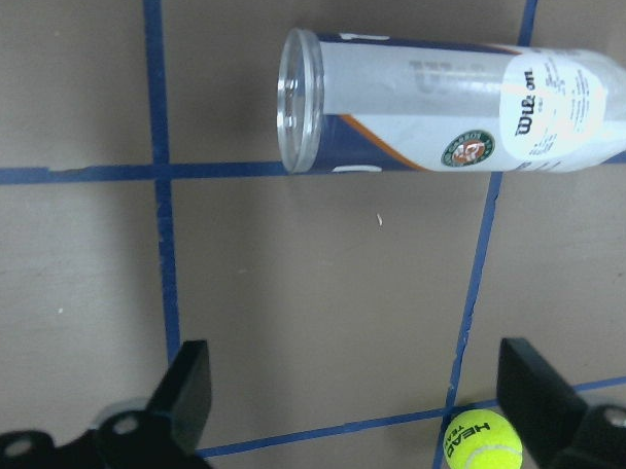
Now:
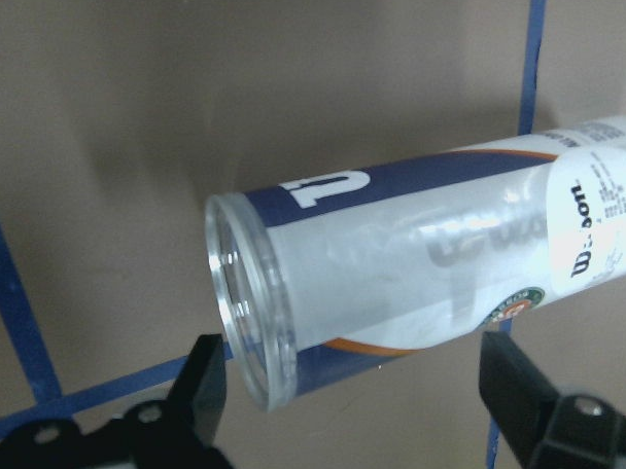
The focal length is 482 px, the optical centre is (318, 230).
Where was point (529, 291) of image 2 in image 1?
[482, 134]
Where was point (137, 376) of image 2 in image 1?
[216, 165]
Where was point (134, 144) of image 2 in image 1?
[247, 0]
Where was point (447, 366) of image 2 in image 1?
[434, 241]
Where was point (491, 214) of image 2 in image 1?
[462, 71]
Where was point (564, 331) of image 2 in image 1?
[539, 247]
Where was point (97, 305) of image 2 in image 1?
[203, 105]
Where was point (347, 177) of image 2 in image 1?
[375, 36]
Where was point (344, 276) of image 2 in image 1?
[359, 77]
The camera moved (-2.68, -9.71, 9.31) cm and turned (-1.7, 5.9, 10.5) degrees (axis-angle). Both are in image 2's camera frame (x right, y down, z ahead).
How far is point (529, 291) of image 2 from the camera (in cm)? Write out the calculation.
Match in image 1: (482, 134)
Lens distortion: small
Without the rotation = (482, 134) rotated by (1.7, -5.9, -10.5) degrees = (409, 99)
Disparity in y = 99 − 291 = -192 px
Pixels from centre = 99 − 230 = -131 px
Depth = (focal length × move down − pixels from centre × move ahead) ÷ disparity = (482 × (-9.71) − (-131) × 9.31) ÷ (-192) = (-4680.22 − (-1219.61)) ÷ (-192) = -3460.61 ÷ (-192) = 18.0 cm
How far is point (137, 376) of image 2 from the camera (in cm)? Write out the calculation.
Match in image 1: (216, 165)
Lens distortion: small
Without the rotation = (216, 165) rotated by (1.7, -5.9, -10.5) degrees = (151, 173)
Disparity in y = 173 − 376 = -203 px
Pixels from centre = 173 − 230 = -57 px
Depth = (focal length × move down − pixels from centre × move ahead) ÷ disparity = (482 × (-9.71) − (-57) × 9.31) ÷ (-203) = (-4680.22 − (-530.67)) ÷ (-203) = -4149.55 ÷ (-203) = 20.4 cm
